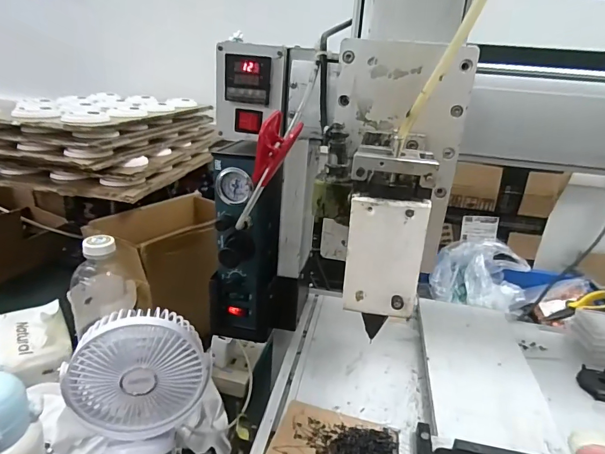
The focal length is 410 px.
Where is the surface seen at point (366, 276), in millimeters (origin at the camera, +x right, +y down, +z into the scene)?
(48, 37, 308)

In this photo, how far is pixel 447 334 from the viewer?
53.1 centimetres

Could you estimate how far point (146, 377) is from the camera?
1.526 ft

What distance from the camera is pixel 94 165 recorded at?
65.1 cm

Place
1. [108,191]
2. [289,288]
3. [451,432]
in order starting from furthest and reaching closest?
[108,191]
[289,288]
[451,432]

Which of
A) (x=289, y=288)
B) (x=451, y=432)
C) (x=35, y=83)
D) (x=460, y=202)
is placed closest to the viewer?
(x=451, y=432)

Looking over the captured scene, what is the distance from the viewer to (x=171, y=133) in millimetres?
852

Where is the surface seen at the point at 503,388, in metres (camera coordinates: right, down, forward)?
(0.219, 0.176, 0.442)

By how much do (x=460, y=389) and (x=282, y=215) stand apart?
0.279 m

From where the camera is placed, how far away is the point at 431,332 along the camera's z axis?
21.07 inches

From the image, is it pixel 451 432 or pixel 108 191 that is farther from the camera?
pixel 108 191

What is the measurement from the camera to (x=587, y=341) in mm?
541

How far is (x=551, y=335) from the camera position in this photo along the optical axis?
0.569 m

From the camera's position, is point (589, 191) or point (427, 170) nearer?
point (427, 170)

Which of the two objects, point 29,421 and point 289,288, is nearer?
point 29,421

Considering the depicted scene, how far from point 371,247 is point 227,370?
0.442 metres

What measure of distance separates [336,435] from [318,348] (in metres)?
0.139

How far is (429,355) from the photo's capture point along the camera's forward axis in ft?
1.610

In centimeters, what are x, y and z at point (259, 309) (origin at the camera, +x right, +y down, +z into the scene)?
(-5.5, 10.5, 51.6)

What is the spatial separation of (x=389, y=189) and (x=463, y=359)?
0.303 m

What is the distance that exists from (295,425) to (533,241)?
2.439 feet

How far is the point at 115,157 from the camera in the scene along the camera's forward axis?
0.700m

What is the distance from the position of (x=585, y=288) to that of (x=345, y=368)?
652mm
